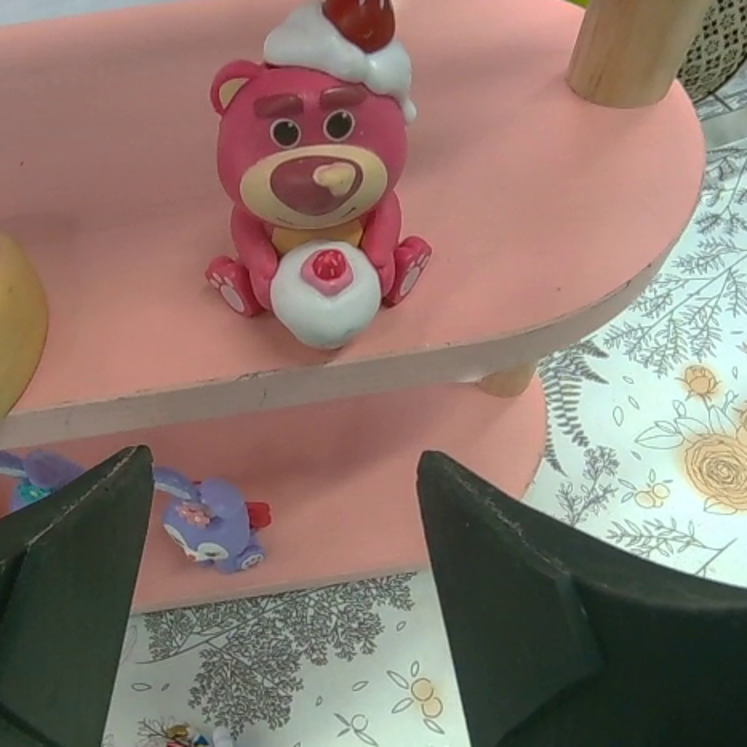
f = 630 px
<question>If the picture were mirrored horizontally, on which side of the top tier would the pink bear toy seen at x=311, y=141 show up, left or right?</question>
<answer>right</answer>
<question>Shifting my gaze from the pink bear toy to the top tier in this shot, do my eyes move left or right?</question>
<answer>right</answer>
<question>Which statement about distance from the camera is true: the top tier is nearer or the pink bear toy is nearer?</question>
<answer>the pink bear toy is nearer</answer>
